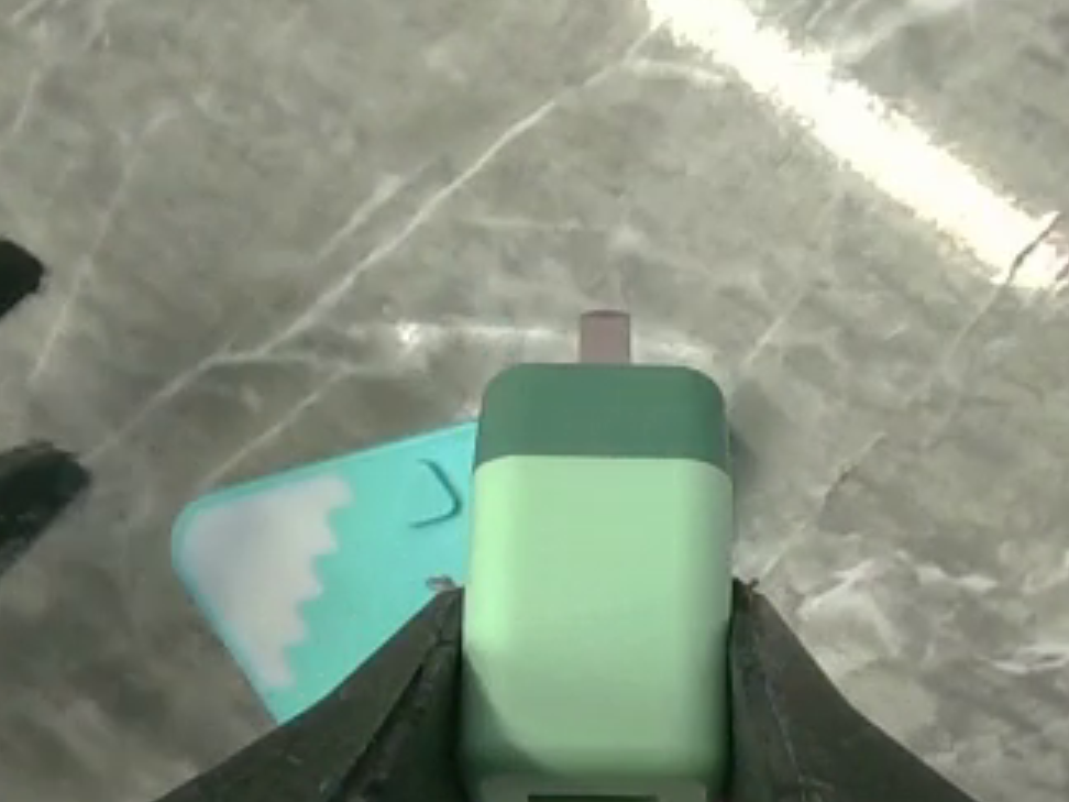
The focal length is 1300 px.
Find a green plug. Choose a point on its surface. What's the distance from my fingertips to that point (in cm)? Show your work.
Where the fingertips would meet: at (598, 617), depth ≈ 14.9 cm
Green plug: at (595, 711), depth ≈ 11.8 cm
Forward = object depth − fingertip depth = 11.8 − 14.9 = -3.1 cm
Right of the fingertips ≈ 0.1 cm
Down from the fingertips ≈ 0.5 cm
Distance = √(forward² + right² + down²) = √((-3.1)² + 0.1² + 0.5²) = 3.1 cm
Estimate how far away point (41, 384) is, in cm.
40.2
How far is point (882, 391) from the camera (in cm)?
31.3
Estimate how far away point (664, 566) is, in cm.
12.5
